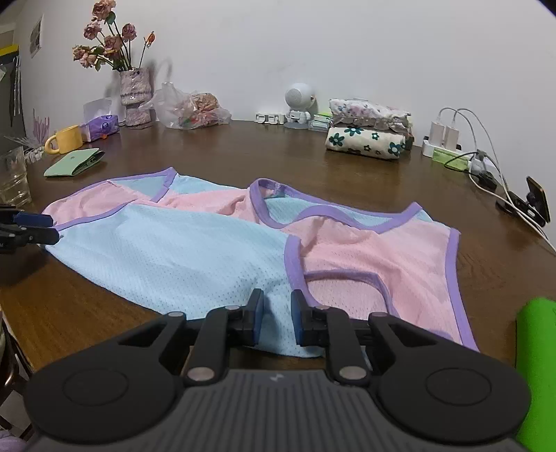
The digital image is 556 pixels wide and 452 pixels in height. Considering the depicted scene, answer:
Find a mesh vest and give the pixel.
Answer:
(195, 250)

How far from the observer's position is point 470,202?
1.080 ft

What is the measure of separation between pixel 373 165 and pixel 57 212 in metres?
0.52

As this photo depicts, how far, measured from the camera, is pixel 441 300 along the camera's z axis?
162 mm

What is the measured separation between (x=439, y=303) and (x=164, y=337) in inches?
6.93

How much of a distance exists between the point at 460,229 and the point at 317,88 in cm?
58.9

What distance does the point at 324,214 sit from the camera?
22.8 centimetres

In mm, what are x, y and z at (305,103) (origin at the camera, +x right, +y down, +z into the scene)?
(75, -362, 641)

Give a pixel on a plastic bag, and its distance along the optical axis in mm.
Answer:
(191,111), 650 mm

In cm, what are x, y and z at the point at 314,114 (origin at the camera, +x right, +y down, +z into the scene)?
(9.9, -33.1, 65.4)

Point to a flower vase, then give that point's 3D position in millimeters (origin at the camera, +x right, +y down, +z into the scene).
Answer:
(136,94), at (-554, -550, 791)

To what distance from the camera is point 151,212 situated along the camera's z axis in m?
0.25

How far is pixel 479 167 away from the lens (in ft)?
1.44

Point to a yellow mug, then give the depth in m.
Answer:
(66, 139), 0.586 m

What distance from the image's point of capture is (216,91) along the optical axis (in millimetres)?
777

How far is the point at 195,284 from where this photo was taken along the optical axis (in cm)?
17.1

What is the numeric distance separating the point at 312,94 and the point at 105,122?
0.71 m

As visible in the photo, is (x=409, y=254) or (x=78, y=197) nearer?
(x=409, y=254)

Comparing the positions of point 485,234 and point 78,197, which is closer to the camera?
point 485,234

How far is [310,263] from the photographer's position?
0.622 feet

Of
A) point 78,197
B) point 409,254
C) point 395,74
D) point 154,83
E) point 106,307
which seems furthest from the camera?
point 154,83
